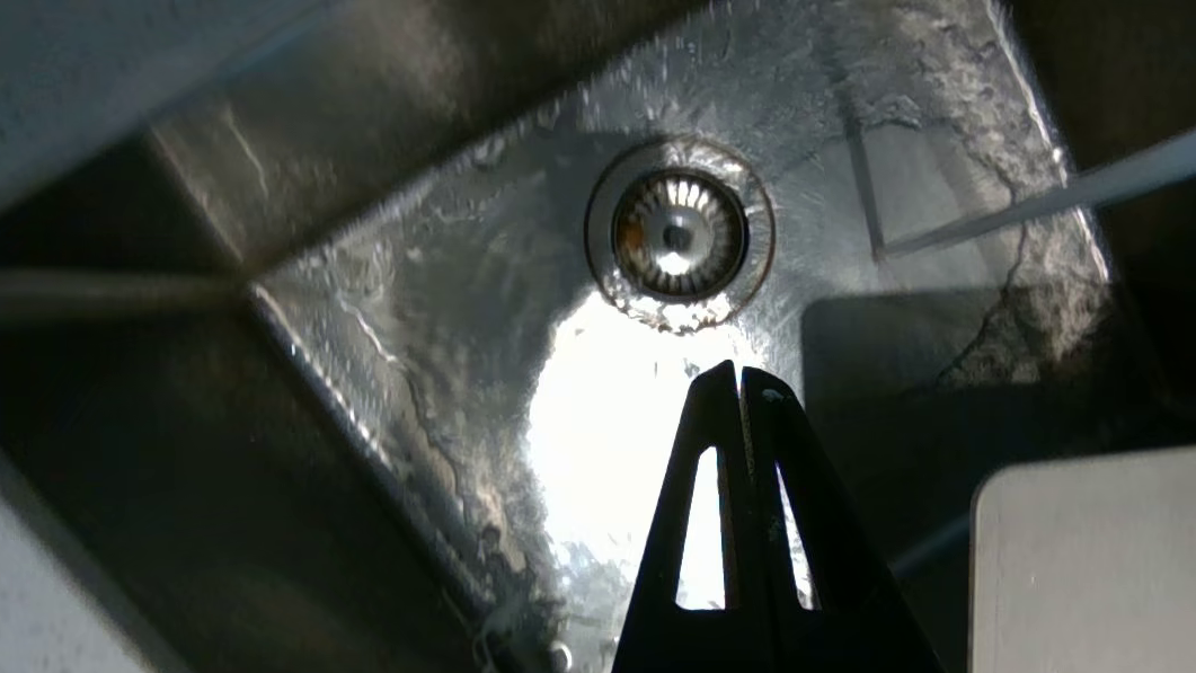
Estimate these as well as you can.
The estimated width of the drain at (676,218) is 10.9 centimeters.
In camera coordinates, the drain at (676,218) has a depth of 42.4 centimeters.
